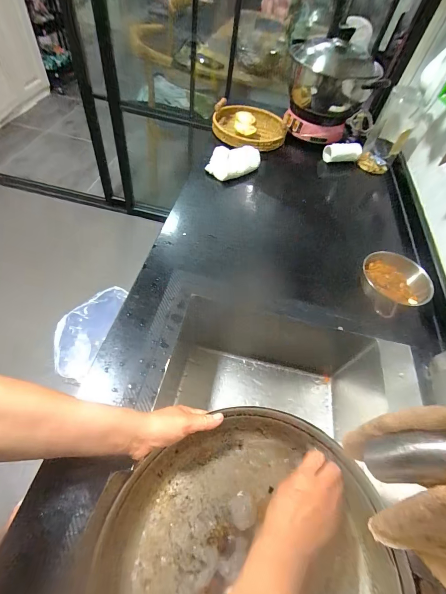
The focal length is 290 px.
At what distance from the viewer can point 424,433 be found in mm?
141

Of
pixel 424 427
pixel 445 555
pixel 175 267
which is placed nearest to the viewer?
pixel 424 427

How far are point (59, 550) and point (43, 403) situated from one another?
0.531 feet

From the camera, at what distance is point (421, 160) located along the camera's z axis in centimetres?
74.6

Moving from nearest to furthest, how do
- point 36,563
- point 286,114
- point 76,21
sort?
point 36,563 → point 286,114 → point 76,21

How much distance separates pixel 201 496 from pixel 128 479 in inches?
4.30

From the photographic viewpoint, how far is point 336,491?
36.6 centimetres

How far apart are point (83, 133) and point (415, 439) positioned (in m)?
2.566

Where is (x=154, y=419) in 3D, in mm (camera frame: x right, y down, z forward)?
(-84, 149, 352)

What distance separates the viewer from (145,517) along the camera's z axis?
1.195ft

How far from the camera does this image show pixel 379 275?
57.2cm

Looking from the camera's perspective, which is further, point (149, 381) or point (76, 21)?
point (76, 21)

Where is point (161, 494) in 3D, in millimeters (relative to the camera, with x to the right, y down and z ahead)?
(-81, 261, 381)

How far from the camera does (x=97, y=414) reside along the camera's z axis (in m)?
0.332

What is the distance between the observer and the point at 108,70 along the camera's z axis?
125.1 centimetres

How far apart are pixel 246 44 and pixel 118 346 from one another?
1519 mm

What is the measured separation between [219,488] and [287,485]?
3.78 inches

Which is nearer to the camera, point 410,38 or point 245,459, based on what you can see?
point 245,459

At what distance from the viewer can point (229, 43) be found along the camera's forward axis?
114.2 centimetres

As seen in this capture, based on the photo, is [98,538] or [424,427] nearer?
[424,427]

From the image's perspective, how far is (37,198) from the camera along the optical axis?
173.3 cm

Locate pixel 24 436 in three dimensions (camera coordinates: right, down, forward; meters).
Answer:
(-0.202, 0.141, 0.294)

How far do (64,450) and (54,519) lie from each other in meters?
0.086
